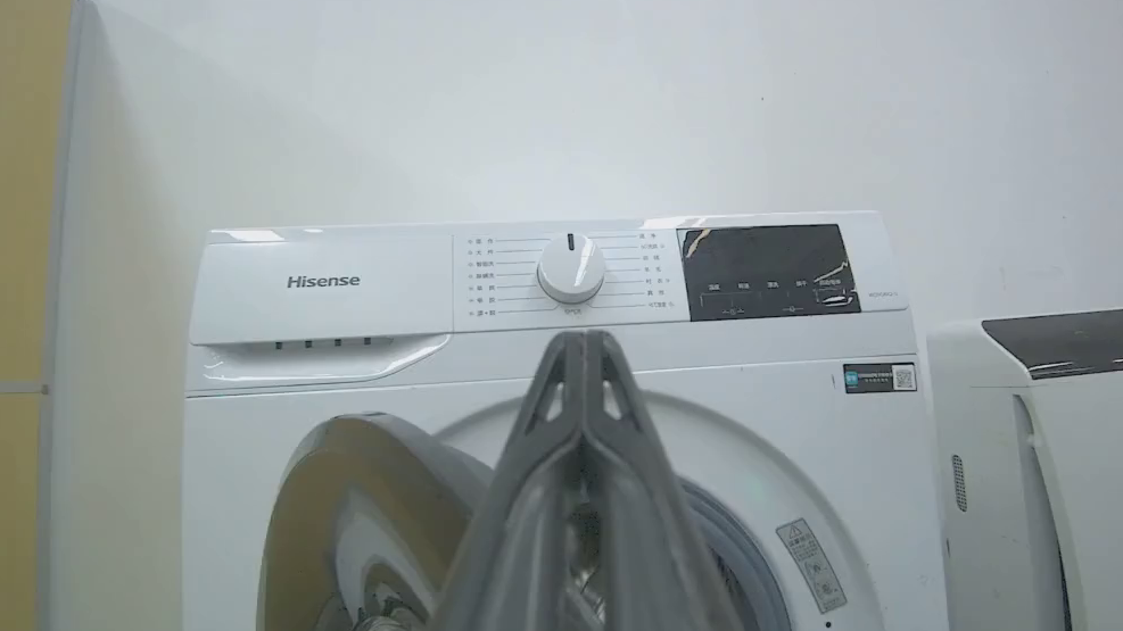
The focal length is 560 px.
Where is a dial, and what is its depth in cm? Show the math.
Position in the image: (570, 268)
Edges: (541, 253), (602, 284)
Size in the image = √((602 − 541)² + (284 − 253)²) = 68 px
Physical size ≈ 5.7 cm
Distance from the camera = focal length × physical size ÷ size in the image = 560 × 5.7 ÷ 68 = 46.9 cm
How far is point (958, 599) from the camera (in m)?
0.797
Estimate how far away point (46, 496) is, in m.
0.828
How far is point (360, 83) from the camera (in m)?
0.917
